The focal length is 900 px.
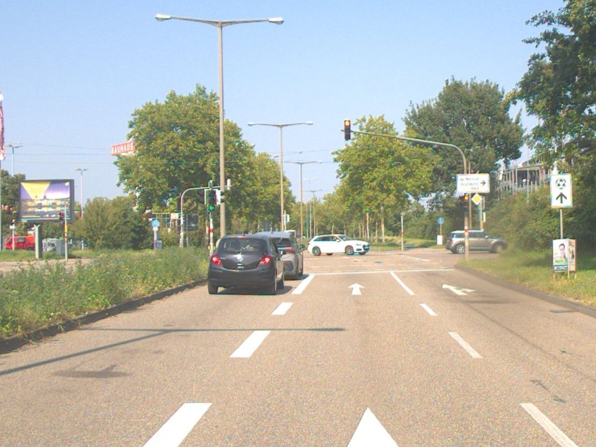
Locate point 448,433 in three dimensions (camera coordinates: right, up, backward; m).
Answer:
(1.18, -1.58, -6.96)

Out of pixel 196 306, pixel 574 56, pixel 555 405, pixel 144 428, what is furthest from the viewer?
pixel 574 56

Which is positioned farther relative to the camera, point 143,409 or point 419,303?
point 419,303

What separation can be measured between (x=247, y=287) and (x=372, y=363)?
11663 mm

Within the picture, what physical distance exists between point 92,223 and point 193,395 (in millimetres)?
75486

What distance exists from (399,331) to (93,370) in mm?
5673

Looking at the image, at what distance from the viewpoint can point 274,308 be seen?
752 inches

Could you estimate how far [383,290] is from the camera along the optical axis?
82.3ft

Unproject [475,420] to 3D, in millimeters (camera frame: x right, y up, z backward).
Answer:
(1494, -1583, -7432)

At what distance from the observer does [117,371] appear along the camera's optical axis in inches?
409

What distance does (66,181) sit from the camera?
6446 centimetres

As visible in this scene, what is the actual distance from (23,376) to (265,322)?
6137 mm

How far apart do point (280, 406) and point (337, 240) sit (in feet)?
182

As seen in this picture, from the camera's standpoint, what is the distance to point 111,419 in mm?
7815

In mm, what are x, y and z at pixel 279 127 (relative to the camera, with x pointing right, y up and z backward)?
(-1482, 7534, -74815)

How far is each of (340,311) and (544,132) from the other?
12.9 meters

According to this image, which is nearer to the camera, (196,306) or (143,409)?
(143,409)

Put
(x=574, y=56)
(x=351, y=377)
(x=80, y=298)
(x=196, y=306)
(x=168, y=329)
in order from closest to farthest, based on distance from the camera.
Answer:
(x=351, y=377) → (x=168, y=329) → (x=80, y=298) → (x=196, y=306) → (x=574, y=56)

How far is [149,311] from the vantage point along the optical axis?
717 inches

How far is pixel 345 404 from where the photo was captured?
8268 millimetres

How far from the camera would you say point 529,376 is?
9710mm

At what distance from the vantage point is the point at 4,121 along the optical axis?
69.0 meters

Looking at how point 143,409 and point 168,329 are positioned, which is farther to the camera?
point 168,329
